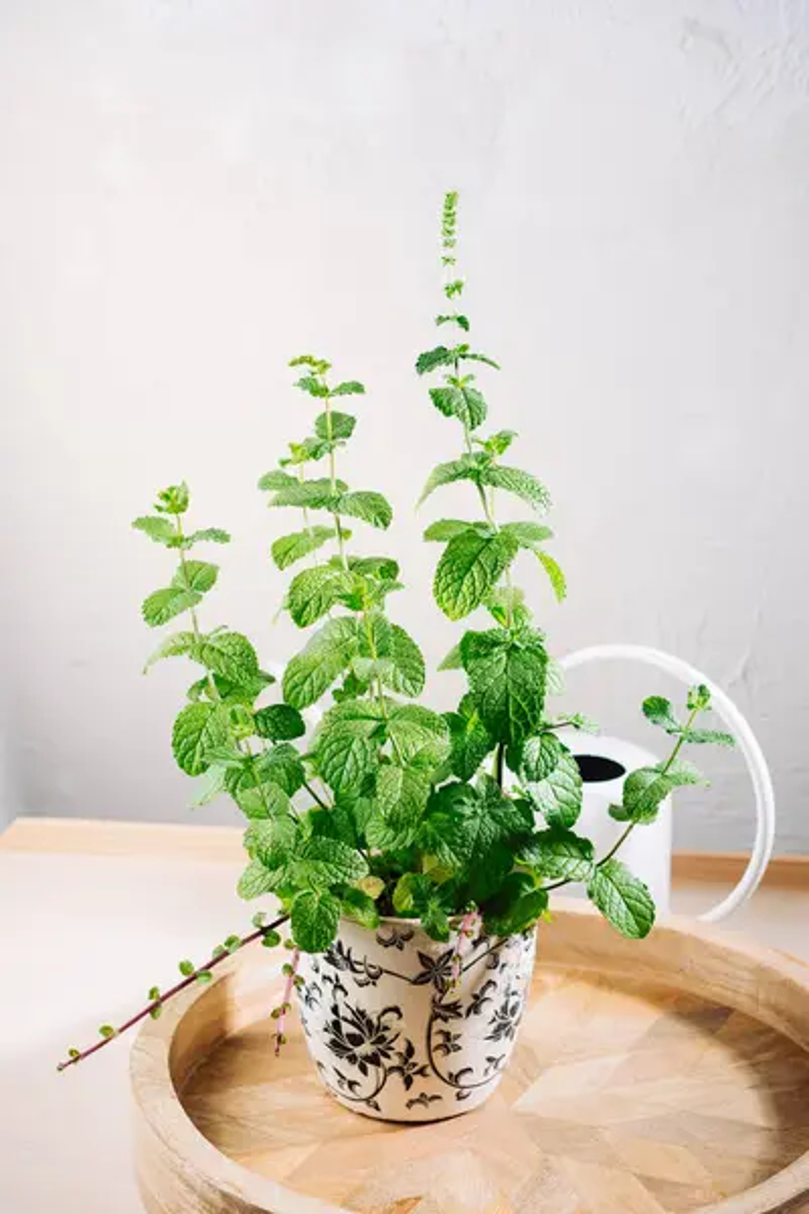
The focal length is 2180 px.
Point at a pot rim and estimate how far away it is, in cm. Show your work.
Location: (419, 925)
Edges: (340, 919), (534, 929)
Size in pixels = √((534 − 340)² + (929 − 919)²) = 194 px
True size ≈ 10.3 cm
Depth = focal length × true size / size in pixels = 2180 × 10.3 / 194 = 115.7 cm
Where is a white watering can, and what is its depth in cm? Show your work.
Location: (630, 757)
Edges: (593, 646), (727, 915)
Size in pixels = √((727 − 593)² + (915 − 646)²) = 301 px
True size ≈ 20.3 cm
Depth = focal length × true size / size in pixels = 2180 × 20.3 / 301 = 147.0 cm
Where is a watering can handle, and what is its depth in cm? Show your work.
Location: (743, 743)
Edges: (646, 646), (767, 862)
Size in pixels = √((767 − 646)² + (862 − 646)²) = 248 px
True size ≈ 16.5 cm
Depth = focal length × true size / size in pixels = 2180 × 16.5 / 248 = 145.0 cm
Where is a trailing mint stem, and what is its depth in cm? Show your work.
Location: (170, 994)
Edges: (57, 1069), (288, 915)
Size in pixels = √((288 − 57)² + (1069 − 915)²) = 278 px
True size ≈ 14.9 cm
Depth = focal length × true size / size in pixels = 2180 × 14.9 / 278 = 116.8 cm
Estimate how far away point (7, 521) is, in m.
1.923
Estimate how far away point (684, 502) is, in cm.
179.4
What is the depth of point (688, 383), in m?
1.766
